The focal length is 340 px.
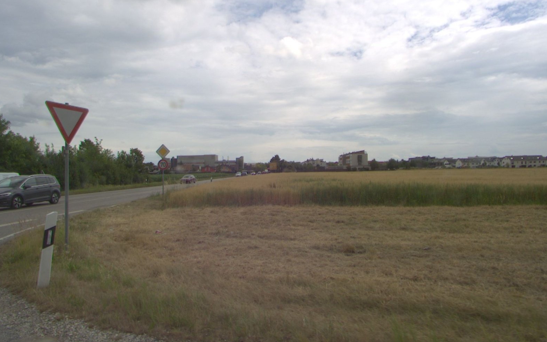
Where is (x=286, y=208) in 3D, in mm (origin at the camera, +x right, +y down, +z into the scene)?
(533, 1489, 14251)

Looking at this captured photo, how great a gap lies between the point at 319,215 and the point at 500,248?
5936 millimetres

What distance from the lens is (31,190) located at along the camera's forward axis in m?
17.4

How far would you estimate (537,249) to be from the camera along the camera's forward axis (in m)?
7.31

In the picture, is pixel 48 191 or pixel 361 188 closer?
pixel 361 188

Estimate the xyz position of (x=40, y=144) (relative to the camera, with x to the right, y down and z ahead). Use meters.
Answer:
(-27.90, -3.05, 39.73)

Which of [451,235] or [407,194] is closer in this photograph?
[451,235]

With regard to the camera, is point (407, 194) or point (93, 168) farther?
point (93, 168)

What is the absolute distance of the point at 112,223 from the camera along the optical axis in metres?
10.1

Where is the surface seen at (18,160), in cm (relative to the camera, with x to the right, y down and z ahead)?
(-2656, -105, 3452)

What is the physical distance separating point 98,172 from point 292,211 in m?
44.9

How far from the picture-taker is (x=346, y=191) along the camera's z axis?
16.8 meters

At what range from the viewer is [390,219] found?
1159cm

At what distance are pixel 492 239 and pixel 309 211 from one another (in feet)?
20.1

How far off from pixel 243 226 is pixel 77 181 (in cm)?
4090

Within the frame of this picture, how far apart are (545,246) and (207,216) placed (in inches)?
371

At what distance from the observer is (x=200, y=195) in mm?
16202

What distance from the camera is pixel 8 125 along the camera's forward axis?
33855 mm

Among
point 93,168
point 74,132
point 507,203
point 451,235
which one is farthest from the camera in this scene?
point 93,168

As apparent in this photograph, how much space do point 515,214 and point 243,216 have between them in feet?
31.2

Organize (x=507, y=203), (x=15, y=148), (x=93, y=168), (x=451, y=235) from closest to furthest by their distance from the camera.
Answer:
1. (x=451, y=235)
2. (x=507, y=203)
3. (x=15, y=148)
4. (x=93, y=168)

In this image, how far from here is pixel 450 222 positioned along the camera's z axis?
10.9 m

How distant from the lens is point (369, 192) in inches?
651
